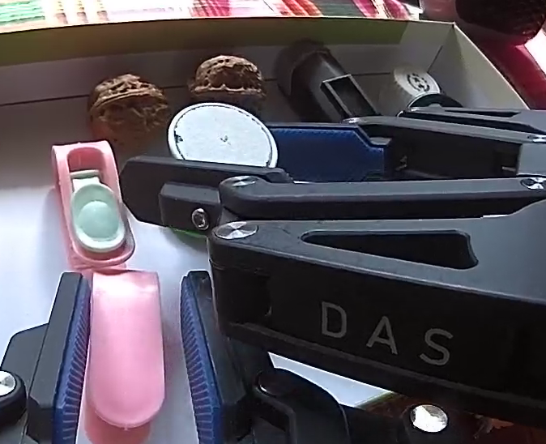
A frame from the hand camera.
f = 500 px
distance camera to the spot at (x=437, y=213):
8.7 cm
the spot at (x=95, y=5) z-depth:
21.9 cm
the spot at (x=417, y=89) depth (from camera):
22.1 cm
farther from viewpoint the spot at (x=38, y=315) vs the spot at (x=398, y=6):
the spot at (x=398, y=6)
